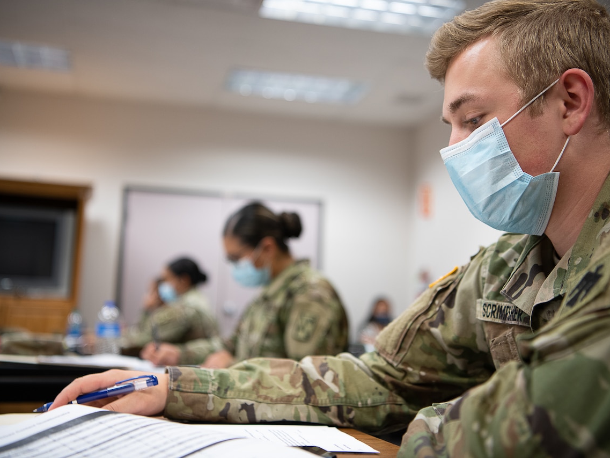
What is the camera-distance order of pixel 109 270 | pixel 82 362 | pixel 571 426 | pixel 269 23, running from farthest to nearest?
pixel 109 270 > pixel 269 23 > pixel 82 362 > pixel 571 426

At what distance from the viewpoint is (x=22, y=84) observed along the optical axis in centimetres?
522

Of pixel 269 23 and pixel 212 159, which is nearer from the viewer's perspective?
pixel 269 23

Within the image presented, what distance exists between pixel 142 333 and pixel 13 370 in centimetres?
222

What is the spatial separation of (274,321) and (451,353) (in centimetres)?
126

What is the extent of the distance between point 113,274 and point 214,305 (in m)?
1.02

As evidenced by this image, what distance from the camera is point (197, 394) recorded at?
94 centimetres

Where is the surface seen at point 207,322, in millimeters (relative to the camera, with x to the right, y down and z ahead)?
(-641, 614, 3618)

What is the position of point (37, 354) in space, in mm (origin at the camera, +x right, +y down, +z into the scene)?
(-1003, 471, 2080)

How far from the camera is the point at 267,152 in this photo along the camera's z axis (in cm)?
582

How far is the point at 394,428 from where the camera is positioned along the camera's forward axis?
3.35 feet

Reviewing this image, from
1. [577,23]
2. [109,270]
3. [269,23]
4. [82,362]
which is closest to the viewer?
[577,23]

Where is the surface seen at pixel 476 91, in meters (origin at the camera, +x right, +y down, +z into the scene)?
(0.30, -0.24, 0.93)

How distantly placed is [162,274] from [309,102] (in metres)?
2.17

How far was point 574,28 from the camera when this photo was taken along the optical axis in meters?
0.91

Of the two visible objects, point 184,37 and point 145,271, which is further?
point 145,271

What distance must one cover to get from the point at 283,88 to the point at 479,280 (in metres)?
4.42

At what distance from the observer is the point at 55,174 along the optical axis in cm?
537

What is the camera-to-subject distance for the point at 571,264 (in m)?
0.83

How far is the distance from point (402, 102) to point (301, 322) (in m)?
3.73

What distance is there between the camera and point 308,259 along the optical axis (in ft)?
8.22

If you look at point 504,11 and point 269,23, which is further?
point 269,23

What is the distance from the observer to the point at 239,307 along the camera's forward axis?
557 centimetres
